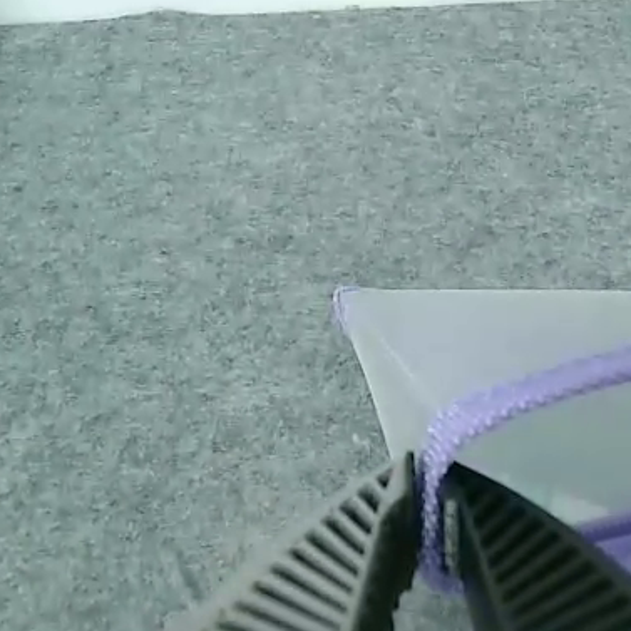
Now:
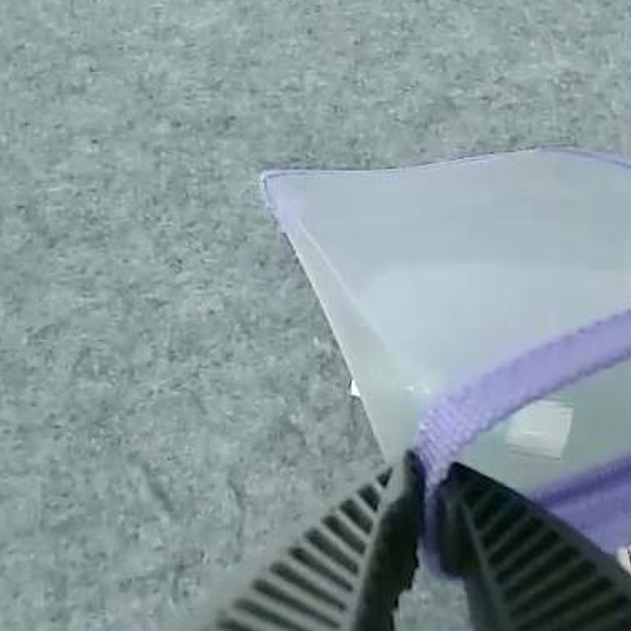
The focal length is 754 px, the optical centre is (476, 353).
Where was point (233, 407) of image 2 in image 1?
[270, 498]
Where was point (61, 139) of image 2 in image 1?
[133, 250]
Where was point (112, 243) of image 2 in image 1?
[170, 342]
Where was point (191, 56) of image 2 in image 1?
[258, 185]
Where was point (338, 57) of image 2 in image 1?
[390, 190]
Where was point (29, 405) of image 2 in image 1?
[72, 489]
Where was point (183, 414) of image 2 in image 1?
[221, 503]
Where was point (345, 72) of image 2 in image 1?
[395, 203]
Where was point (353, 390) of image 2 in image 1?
hidden
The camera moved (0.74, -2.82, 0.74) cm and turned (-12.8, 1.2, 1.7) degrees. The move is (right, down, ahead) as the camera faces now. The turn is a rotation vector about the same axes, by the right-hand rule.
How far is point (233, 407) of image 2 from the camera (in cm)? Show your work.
Same point in image 1: (270, 498)
Lens distortion: small
Without the rotation = (270, 498) rotated by (12.8, -1.2, -1.7) degrees = (259, 334)
Parallax in y = 334 - 407 = -73 px
Pixels from centre = 334 - 353 = -19 px
Depth = (focal length * move down - pixels from centre * move ahead) / parallax = (754 * (-2.82) - (-19) * 0.74) / (-73) = (-2126.28 - (-14.06)) / (-73) = -2112.22 / (-73) = 28.9 cm
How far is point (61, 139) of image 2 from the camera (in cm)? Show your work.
Same point in image 1: (133, 250)
Lens distortion: small
Without the rotation = (133, 250) rotated by (12.8, -1.2, -1.7) degrees = (88, 79)
Parallax in y = 79 - 139 = -60 px
Pixels from centre = 79 - 353 = -274 px
Depth = (focal length * move down - pixels from centre * move ahead) / parallax = (754 * (-2.82) - (-274) * 0.74) / (-60) = (-2126.28 - (-202.76)) / (-60) = -1923.52 / (-60) = 32.1 cm
